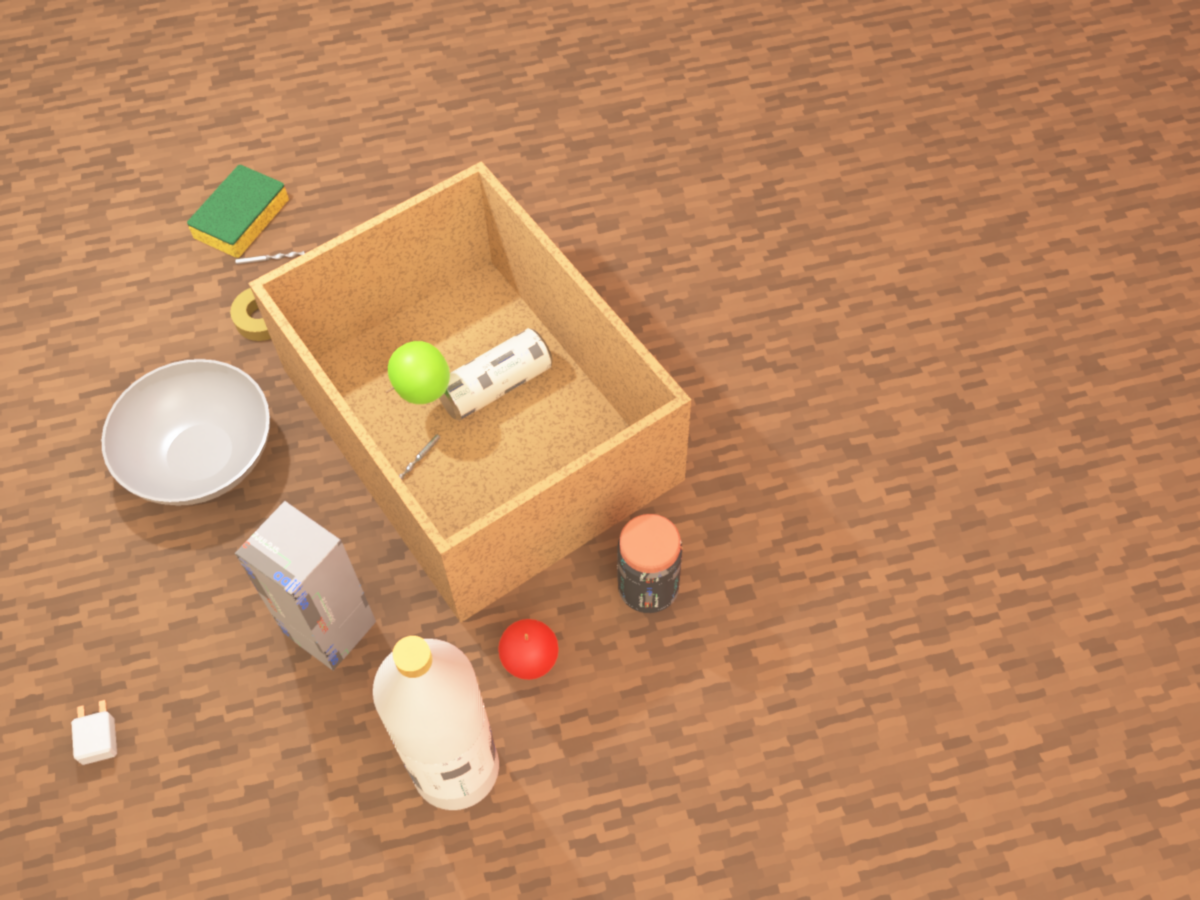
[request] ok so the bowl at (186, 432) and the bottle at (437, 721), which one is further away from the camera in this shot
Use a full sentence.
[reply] Between the bowl at (186, 432) and the bottle at (437, 721), the more distant from the lens is the bowl.
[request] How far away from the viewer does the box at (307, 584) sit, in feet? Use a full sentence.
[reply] The distance from the camera to the box at (307, 584) is 3.9 feet.
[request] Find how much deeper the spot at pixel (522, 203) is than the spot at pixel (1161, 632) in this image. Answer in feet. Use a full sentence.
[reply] The depth offset of the spot at pixel (522, 203) relative to the spot at pixel (1161, 632) is 1.0 feet.
